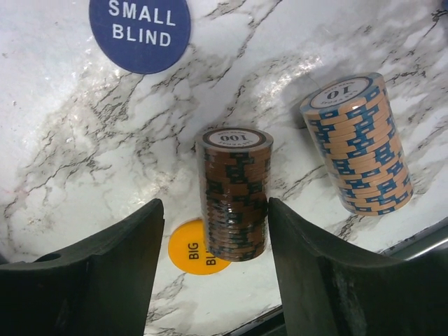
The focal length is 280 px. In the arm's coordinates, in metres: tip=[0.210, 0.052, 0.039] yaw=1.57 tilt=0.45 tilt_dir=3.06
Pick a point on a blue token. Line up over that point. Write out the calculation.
Blue token: at (142, 34)
Spot straight below the gripper: (215, 205)
Error right in the picture ~ -0.034 m
Error up in the picture ~ 0.085 m
Picture right, in the arm's axes = (cos(yaw), sin(yaw)) = (cos(1.57), sin(1.57)) = (0.001, 1.000)
Picture up, in the arm's axes = (-sin(yaw), cos(yaw)) = (-1.000, 0.001)
Move = error right * picture right + error up * picture up = -0.034 * (0.001, 1.000) + 0.085 * (-1.000, 0.001) = (-0.085, -0.034) m
New position = tip + move = (0.210, 0.052) + (-0.085, -0.034) = (0.125, 0.018) m
Length of the move = sqrt((-0.085)**2 + (-0.034)**2) = 0.092 m
Lined up already (within 0.02 m)? 0.092 >= 0.02, so no
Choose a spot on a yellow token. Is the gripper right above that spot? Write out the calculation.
Yellow token: at (189, 253)
Spot straight below the gripper: (215, 205)
Error right in the picture ~ -0.021 m
Error up in the picture ~ -0.057 m
Picture right, in the arm's axes = (cos(yaw), sin(yaw)) = (cos(1.57), sin(1.57)) = (0.001, 1.000)
Picture up, in the arm's axes = (-sin(yaw), cos(yaw)) = (-1.000, 0.001)
Move = error right * picture right + error up * picture up = -0.021 * (0.001, 1.000) + (-0.057) * (-1.000, 0.001) = (0.057, -0.021) m
New position = tip + move = (0.210, 0.052) + (0.057, -0.021) = (0.267, 0.031) m
Length of the move = sqrt(0.057**2 + (-0.021)**2) = 0.061 m
Lined up (within 0.02 m)? 0.061 >= 0.02, so no
